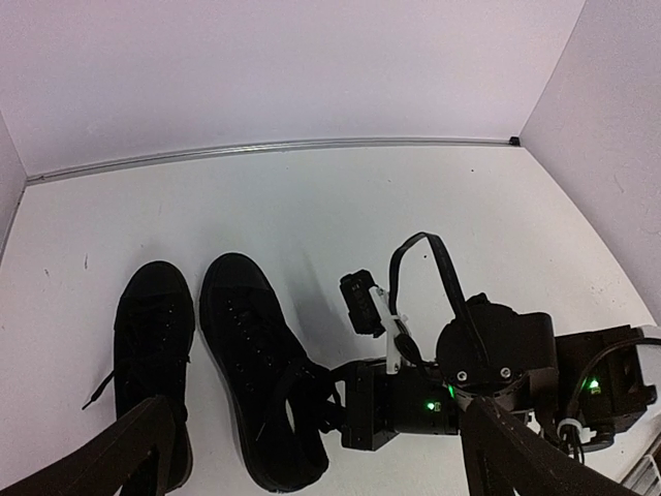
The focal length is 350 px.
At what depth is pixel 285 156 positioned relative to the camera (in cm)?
59.2

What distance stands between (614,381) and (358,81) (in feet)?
1.936

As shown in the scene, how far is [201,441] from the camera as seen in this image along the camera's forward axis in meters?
0.294

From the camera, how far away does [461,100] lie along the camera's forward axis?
697 mm

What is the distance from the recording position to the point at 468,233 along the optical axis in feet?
1.779

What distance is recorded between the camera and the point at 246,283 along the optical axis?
0.360m

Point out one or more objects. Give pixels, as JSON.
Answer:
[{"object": "black cable", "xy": [447, 269]}]

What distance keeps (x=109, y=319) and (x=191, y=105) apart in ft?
1.191

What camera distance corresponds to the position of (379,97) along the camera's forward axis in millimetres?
636

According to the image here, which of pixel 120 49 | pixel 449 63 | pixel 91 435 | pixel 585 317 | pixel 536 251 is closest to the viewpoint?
pixel 91 435

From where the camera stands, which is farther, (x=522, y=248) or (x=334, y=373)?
(x=522, y=248)

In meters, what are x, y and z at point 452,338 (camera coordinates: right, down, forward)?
(0.073, 0.054, 0.182)

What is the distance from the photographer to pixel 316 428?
28.3 centimetres

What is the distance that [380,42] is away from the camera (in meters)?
0.539

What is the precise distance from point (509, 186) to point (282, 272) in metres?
0.514

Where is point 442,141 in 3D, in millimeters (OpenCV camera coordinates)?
(276, -228, 748)

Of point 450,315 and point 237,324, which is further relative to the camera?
point 450,315

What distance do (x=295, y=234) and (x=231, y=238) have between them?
0.088 meters
